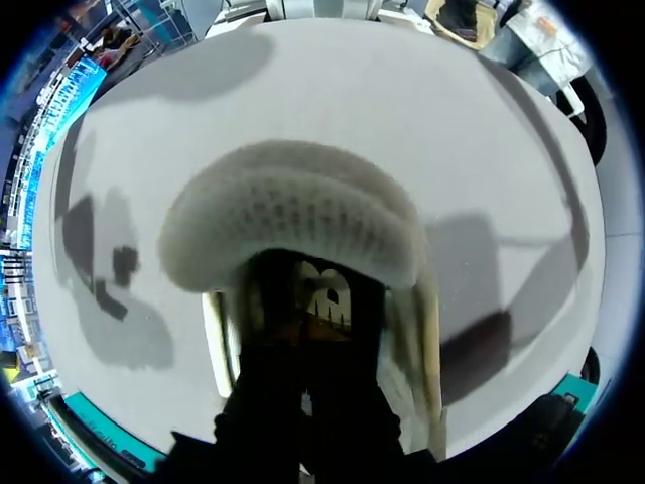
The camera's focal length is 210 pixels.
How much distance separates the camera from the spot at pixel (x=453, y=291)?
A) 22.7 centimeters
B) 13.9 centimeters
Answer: B) 13.9 centimeters
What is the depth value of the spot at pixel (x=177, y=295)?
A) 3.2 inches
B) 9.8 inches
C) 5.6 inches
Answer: C) 5.6 inches
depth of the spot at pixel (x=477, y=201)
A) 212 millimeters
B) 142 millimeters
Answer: B) 142 millimeters
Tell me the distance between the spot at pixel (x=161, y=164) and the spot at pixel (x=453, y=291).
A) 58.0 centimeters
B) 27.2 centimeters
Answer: B) 27.2 centimeters
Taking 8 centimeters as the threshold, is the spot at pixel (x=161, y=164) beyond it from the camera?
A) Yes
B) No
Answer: A) Yes
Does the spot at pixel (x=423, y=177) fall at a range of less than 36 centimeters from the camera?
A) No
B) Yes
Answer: B) Yes
